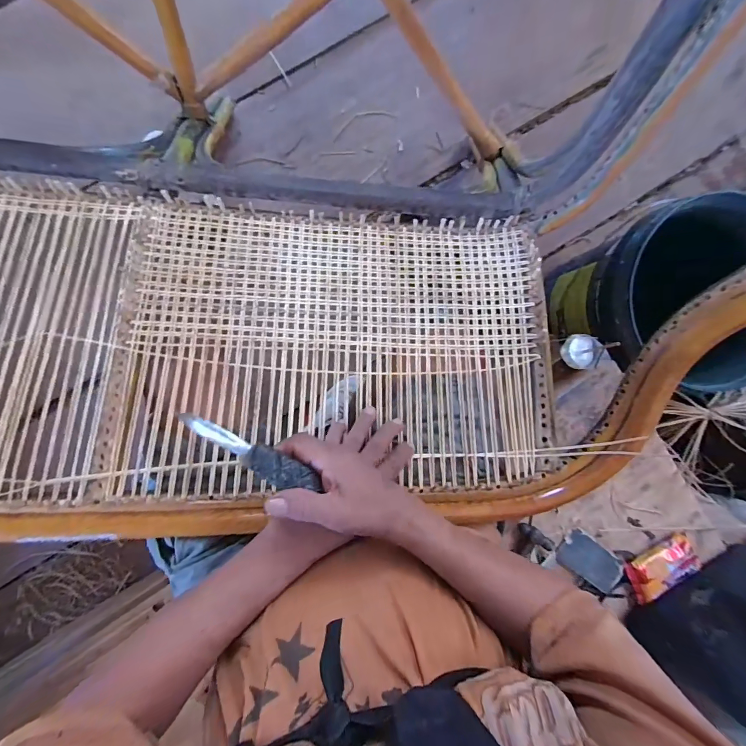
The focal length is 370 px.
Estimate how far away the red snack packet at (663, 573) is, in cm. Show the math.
Opposite edges: (631, 588), (692, 546)
Actual size ≈ 11.4 cm
Size in the image = √((692 - 631)² + (588 - 546)²) = 74 px
Distance from the camera = focal length × actual size / size in the image = 370 × 11.4 / 74 = 57.0 cm
